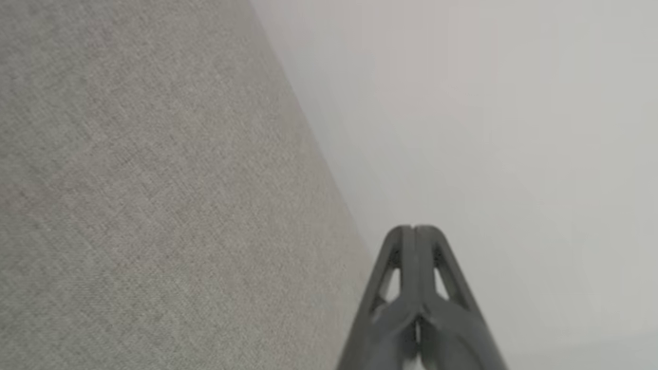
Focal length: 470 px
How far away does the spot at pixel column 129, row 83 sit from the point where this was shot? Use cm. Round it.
24 centimetres
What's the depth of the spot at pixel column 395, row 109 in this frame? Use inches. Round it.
24 inches
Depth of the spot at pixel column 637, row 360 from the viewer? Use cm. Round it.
74 centimetres
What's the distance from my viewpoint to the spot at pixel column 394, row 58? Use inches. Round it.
23 inches
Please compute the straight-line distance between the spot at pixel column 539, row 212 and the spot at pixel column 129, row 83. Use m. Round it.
0.57 metres
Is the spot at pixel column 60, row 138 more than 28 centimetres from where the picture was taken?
no
